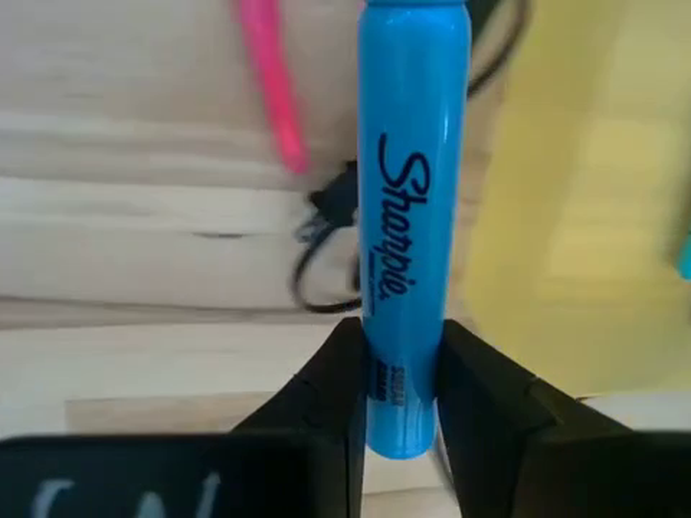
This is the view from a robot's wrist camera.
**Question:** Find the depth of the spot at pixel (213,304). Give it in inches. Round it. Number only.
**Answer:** 9

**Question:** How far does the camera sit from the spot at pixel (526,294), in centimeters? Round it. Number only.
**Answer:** 26

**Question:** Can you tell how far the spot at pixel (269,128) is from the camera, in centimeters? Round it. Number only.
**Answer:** 19

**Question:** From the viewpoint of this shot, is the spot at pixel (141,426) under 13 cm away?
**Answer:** no

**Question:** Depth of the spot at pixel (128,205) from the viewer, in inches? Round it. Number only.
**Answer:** 8

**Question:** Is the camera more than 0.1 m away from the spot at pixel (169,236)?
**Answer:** yes

